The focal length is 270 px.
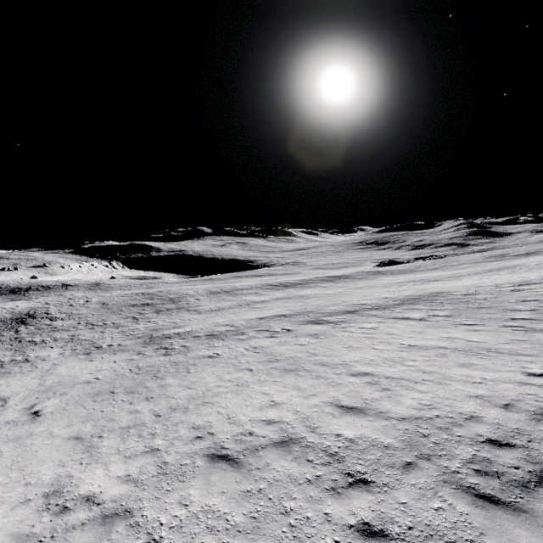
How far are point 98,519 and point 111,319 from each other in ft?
113

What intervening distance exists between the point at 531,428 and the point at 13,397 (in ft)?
73.2

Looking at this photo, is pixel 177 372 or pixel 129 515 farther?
pixel 177 372

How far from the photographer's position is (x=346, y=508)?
17.4 feet

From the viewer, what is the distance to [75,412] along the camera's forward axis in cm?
1148

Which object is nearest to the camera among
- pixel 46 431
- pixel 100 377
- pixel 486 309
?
pixel 46 431

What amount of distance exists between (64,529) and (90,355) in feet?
63.4

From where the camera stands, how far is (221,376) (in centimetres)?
1301

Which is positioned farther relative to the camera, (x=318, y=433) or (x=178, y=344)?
(x=178, y=344)

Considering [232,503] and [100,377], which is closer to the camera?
[232,503]

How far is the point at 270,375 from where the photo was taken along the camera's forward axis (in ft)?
40.4

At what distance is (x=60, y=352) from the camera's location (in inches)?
944

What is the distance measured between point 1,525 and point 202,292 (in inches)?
1850

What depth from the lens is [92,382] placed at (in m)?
15.2

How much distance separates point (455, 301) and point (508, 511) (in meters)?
20.2

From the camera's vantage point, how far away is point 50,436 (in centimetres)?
973

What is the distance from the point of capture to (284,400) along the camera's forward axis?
990 centimetres

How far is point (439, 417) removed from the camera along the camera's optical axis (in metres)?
7.79

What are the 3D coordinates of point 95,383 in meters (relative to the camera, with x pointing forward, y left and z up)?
(14.95, 9.70, -6.14)

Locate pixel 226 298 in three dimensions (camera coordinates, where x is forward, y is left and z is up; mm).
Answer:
(45562, 7617, -4485)

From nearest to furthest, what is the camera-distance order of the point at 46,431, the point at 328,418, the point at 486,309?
the point at 328,418 → the point at 46,431 → the point at 486,309

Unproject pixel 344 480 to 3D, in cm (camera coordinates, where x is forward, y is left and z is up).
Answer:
(597, -161, -460)

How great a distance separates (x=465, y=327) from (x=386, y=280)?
34444 mm
